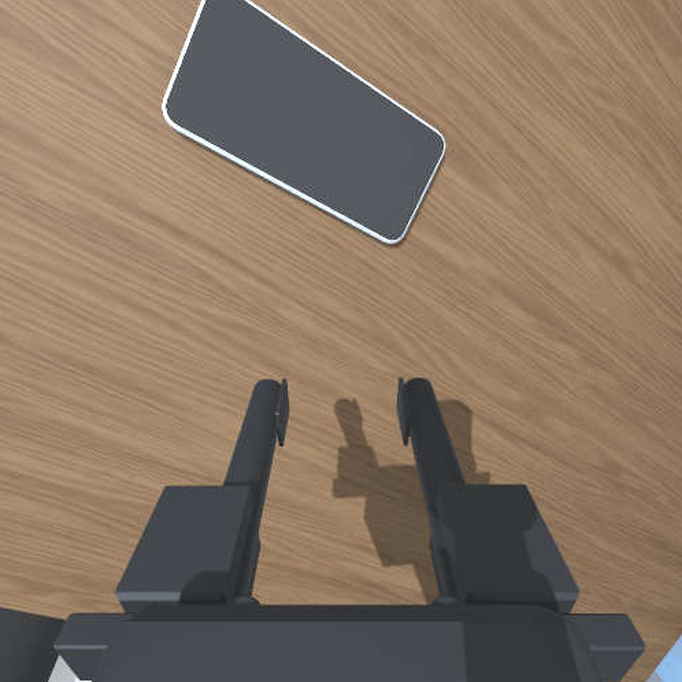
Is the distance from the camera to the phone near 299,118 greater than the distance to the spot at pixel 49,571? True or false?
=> False.
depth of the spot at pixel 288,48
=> In camera coordinates, the spot at pixel 288,48 has a depth of 7.7 inches.
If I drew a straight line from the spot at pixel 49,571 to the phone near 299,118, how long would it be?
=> The distance from the spot at pixel 49,571 to the phone near 299,118 is 12.8 inches.
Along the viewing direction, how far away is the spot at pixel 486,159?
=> Measured from the camera, the spot at pixel 486,159 is 9.8 inches away.
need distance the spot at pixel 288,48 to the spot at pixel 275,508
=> The 3D distance between the spot at pixel 288,48 and the spot at pixel 275,508 comes to 11.5 inches.
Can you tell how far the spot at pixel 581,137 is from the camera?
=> The spot at pixel 581,137 sits 10.4 inches from the camera.
